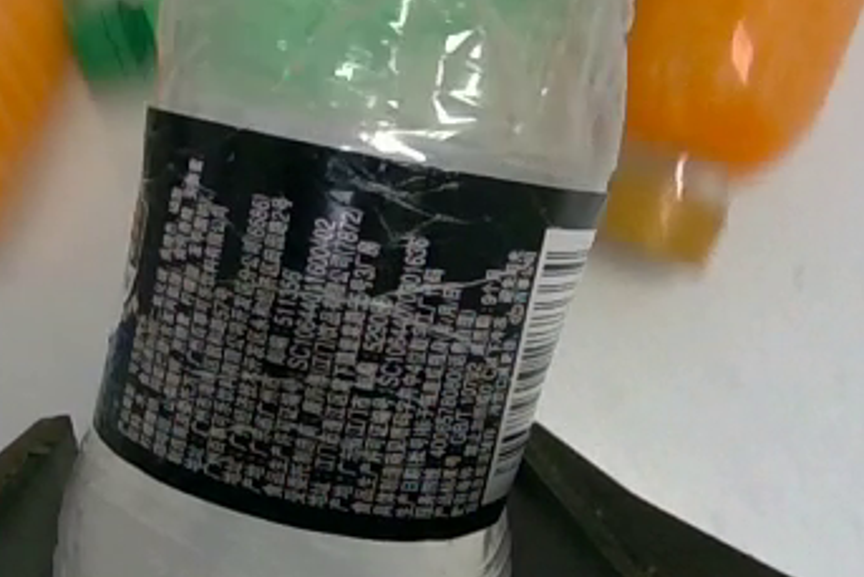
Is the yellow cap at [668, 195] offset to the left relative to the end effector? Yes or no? No
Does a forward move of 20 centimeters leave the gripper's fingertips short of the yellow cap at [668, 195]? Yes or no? No
